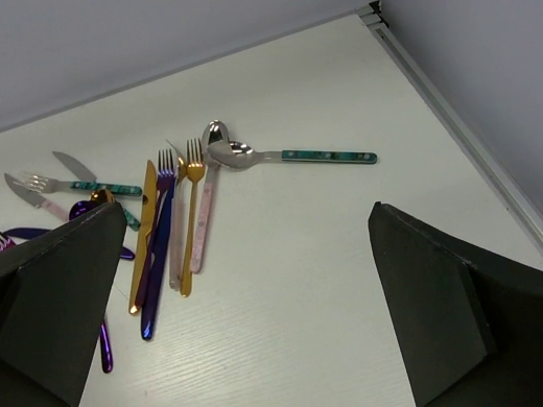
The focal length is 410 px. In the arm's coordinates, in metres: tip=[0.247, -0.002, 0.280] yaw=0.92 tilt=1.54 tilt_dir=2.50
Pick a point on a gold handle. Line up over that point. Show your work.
Gold handle: at (186, 281)
Going straight down, the gripper lands at: (320, 374)
Error right in the image: about -0.135 m
Error up in the image: about 0.097 m
Image right, in the arm's axes = (cos(yaw), sin(yaw)) = (cos(0.92), sin(0.92)) = (0.606, 0.796)
Image up, in the arm's axes = (-sin(yaw), cos(yaw)) = (-0.796, 0.606)
Move = error right * image right + error up * image up = -0.135 * (0.606, 0.796) + 0.097 * (-0.796, 0.606) = (-0.159, -0.049) m
New position = tip + move = (0.247, -0.002) + (-0.159, -0.049) = (0.088, -0.051) m
Length of the move = sqrt((-0.159)^2 + (-0.049)^2) = 0.166 m
Already lined up (within 0.02 m)? 0.166 >= 0.02, so no
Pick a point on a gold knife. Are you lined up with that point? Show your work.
Gold knife: at (150, 174)
Going straight down, the gripper lands at: (320, 374)
Error right in the image: about -0.200 m
Error up in the image: about 0.253 m
Image right, in the arm's axes = (cos(yaw), sin(yaw)) = (cos(0.92), sin(0.92)) = (0.606, 0.796)
Image up, in the arm's axes = (-sin(yaw), cos(yaw)) = (-0.796, 0.606)
Move = error right * image right + error up * image up = -0.200 * (0.606, 0.796) + 0.253 * (-0.796, 0.606) = (-0.323, -0.006) m
New position = tip + move = (0.247, -0.002) + (-0.323, -0.006) = (-0.076, -0.008) m
Length of the move = sqrt((-0.323)^2 + (-0.006)^2) = 0.323 m
Lined up (within 0.02 m)? 0.323 >= 0.02, so no
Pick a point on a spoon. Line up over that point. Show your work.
Spoon: at (234, 153)
Going straight down, the gripper lands at: (320, 374)
Error right in the image: about -0.080 m
Error up in the image: about 0.257 m
Image right, in the arm's axes = (cos(yaw), sin(yaw)) = (cos(0.92), sin(0.92)) = (0.606, 0.796)
Image up, in the arm's axes = (-sin(yaw), cos(yaw)) = (-0.796, 0.606)
Move = error right * image right + error up * image up = -0.080 * (0.606, 0.796) + 0.257 * (-0.796, 0.606) = (-0.253, 0.092) m
New position = tip + move = (0.247, -0.002) + (-0.253, 0.092) = (-0.006, 0.090) m
Length of the move = sqrt((-0.253)^2 + 0.092^2) = 0.269 m
Already lined up (within 0.02 m)? 0.269 >= 0.02, so no
